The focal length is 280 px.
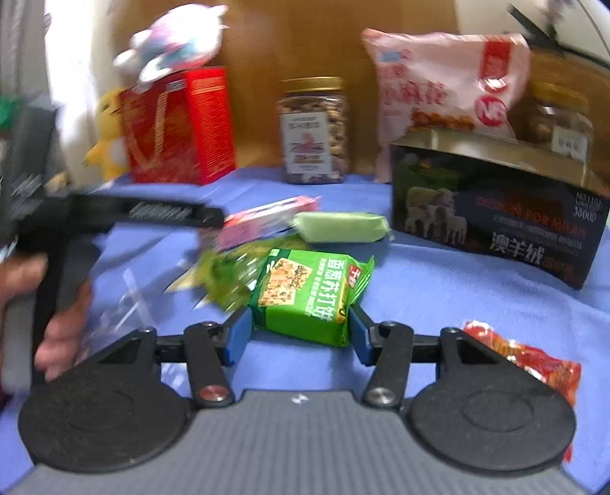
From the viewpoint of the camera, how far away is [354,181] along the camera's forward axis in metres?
0.398

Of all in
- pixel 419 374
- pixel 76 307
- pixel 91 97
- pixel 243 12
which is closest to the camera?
pixel 419 374

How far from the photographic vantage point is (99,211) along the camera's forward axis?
123 mm

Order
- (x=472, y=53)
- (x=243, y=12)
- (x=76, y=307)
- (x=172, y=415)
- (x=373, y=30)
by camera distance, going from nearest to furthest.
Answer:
1. (x=172, y=415)
2. (x=76, y=307)
3. (x=472, y=53)
4. (x=373, y=30)
5. (x=243, y=12)

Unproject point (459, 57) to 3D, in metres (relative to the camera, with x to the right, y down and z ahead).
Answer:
(0.206, -0.233, 0.254)

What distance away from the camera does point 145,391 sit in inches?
2.05

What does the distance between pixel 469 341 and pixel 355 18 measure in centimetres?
44.4

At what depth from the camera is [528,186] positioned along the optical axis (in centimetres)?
15.1

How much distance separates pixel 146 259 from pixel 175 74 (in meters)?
0.289

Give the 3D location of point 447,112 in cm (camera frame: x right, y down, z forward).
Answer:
(18.1, -15.6, 27.8)

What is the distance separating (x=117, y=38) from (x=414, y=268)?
79.3cm

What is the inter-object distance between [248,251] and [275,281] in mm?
85

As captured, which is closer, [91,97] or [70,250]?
[70,250]

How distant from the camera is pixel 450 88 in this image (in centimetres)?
26.9

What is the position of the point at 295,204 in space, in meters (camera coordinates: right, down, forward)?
(-0.001, -0.037, 0.269)

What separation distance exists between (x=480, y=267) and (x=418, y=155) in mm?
101

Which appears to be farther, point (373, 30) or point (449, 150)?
point (373, 30)

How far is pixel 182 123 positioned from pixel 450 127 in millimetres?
377

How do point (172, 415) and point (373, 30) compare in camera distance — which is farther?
point (373, 30)

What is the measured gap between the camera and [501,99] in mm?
238

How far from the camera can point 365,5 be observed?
0.985ft

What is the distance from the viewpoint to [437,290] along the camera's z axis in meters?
0.173

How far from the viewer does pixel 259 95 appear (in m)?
0.447
